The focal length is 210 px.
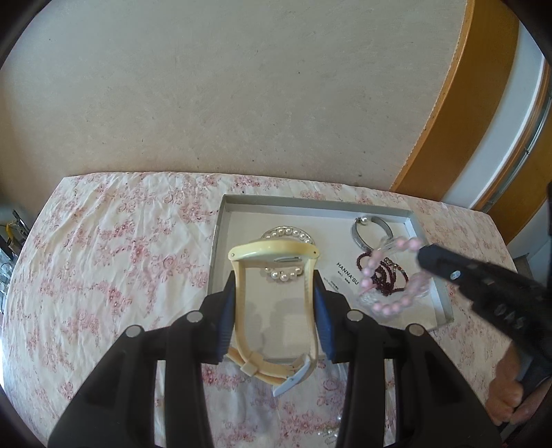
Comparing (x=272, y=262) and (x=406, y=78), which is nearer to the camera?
(x=272, y=262)

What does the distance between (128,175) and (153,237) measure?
0.15 metres

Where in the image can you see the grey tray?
(221, 227)

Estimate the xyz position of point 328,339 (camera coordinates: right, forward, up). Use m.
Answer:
(0.021, 0.072, -0.044)

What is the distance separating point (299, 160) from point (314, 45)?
0.19 m

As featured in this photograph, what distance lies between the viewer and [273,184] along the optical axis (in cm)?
32.4

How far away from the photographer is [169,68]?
197mm

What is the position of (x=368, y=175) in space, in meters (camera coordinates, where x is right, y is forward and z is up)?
(0.176, 0.365, 0.094)

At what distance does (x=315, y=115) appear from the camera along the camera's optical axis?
0.27 meters

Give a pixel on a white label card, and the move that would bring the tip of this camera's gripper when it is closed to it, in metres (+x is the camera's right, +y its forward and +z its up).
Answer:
(345, 272), offset (0.086, 0.114, -0.023)

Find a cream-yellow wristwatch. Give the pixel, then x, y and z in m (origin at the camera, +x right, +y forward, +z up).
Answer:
(273,250), at (-0.001, 0.104, -0.012)

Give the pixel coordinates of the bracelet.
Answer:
(390, 276)

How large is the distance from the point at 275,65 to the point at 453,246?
1.423 feet

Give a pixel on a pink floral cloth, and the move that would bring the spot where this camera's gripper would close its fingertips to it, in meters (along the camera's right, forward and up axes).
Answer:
[104,248], offset (-0.226, 0.082, 0.003)

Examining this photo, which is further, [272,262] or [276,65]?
[276,65]

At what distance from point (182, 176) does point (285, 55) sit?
233mm

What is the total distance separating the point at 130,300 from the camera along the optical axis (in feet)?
0.60

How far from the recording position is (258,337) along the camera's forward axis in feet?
0.61

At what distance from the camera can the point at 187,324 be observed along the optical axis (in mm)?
71

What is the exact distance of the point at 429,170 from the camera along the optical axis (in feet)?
1.08

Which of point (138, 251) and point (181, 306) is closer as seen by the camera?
point (181, 306)

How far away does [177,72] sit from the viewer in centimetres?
20.5
